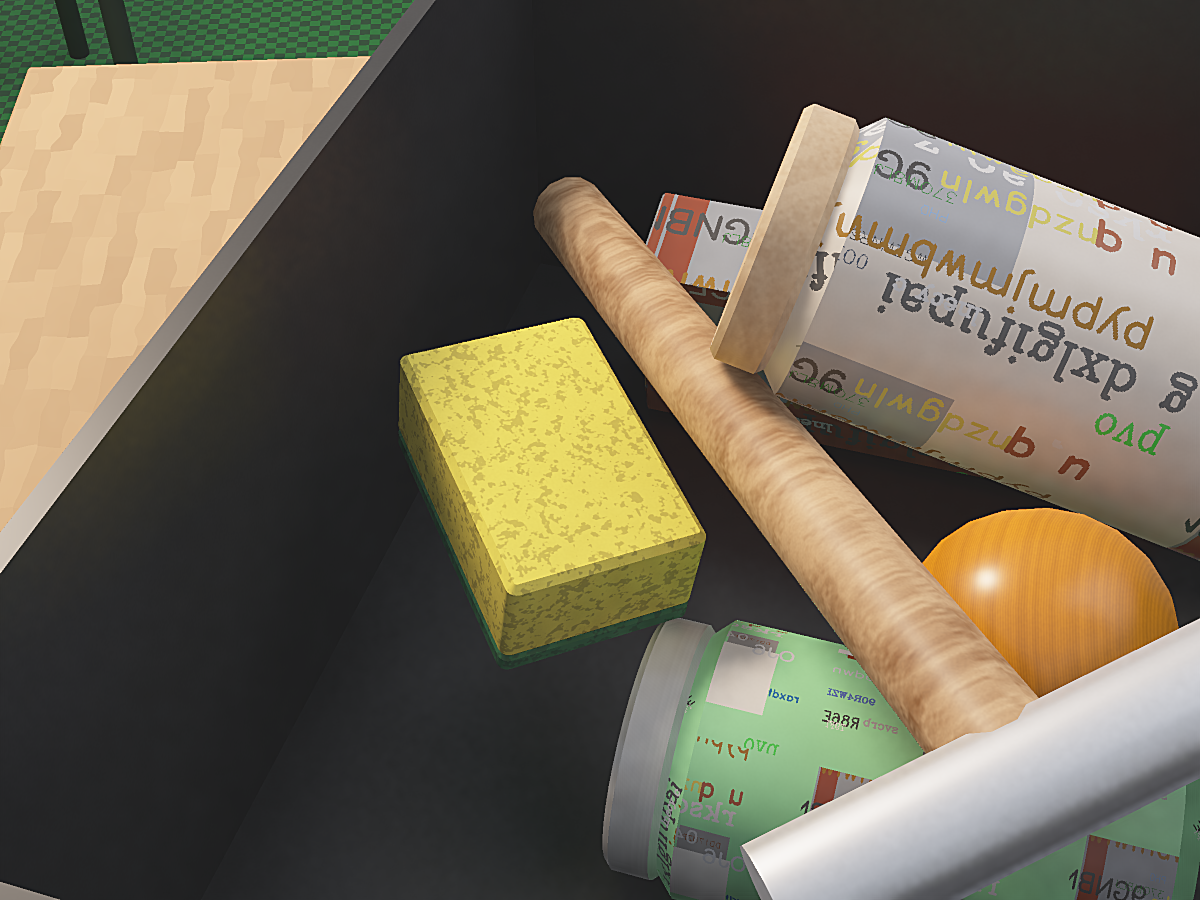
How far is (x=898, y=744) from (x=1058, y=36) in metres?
0.259

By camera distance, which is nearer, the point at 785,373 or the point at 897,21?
the point at 785,373

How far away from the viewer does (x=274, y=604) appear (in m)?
0.448

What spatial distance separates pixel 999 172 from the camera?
376mm

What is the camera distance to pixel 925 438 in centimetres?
38.4

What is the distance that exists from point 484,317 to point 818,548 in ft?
0.878

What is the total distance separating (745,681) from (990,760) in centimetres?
11.8

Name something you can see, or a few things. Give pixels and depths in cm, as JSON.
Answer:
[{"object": "jar", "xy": [979, 321], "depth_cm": 36.0}]

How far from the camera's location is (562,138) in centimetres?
60.2

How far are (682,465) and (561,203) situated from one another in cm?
11.4

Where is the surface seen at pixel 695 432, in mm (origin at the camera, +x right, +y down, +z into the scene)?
(25, -5, 405)

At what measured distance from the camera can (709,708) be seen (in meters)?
0.395

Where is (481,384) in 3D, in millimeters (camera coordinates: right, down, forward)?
(-33, -18, 425)

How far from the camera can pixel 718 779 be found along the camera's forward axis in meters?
0.390

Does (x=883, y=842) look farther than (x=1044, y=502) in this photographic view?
No

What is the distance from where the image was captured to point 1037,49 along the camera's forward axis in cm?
51.9

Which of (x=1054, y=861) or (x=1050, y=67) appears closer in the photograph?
(x=1054, y=861)

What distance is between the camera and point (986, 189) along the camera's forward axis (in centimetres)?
36.9
